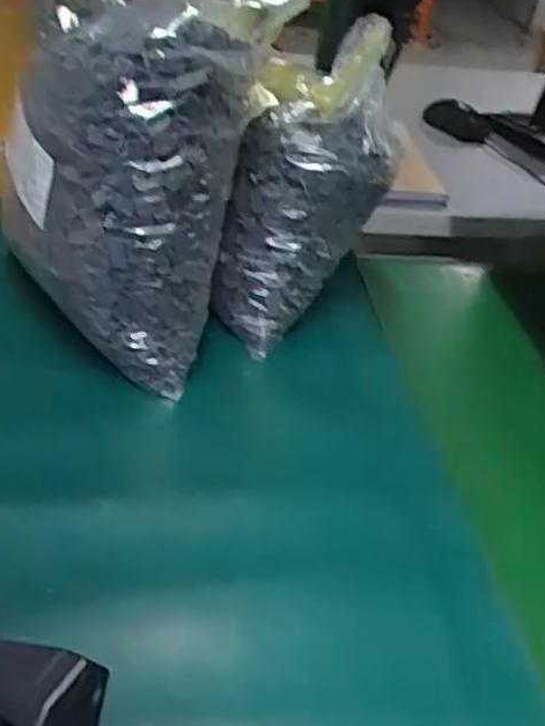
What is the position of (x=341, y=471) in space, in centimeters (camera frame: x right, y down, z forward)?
(5.0, 7.7, 53.9)

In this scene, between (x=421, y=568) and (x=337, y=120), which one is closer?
(x=421, y=568)

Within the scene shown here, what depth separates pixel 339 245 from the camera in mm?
610

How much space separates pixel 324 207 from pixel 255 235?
2.27 inches

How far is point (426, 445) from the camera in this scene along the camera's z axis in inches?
21.82

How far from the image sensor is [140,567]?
45.7 centimetres

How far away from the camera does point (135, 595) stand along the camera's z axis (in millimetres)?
443

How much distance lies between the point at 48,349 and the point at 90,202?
0.146 metres

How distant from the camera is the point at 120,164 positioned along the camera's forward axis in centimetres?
48.6

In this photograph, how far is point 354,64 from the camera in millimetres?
528

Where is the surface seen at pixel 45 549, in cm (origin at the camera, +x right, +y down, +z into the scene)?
(-13.6, 11.3, 45.7)

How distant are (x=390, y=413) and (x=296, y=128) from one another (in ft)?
0.737

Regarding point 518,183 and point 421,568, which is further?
point 518,183

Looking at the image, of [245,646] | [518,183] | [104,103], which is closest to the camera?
[245,646]

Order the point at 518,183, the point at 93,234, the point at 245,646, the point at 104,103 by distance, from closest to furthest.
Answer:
1. the point at 245,646
2. the point at 104,103
3. the point at 93,234
4. the point at 518,183

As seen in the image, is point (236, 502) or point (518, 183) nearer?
point (236, 502)

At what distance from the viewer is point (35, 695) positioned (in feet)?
0.862

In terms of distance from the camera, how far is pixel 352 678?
1.339ft

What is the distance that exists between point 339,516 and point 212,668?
0.137 metres

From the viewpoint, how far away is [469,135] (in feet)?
3.367

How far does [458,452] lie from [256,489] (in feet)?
0.500

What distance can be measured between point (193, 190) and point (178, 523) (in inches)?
8.59

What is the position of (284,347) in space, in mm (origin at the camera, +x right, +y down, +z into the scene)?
(10, -13, 621)
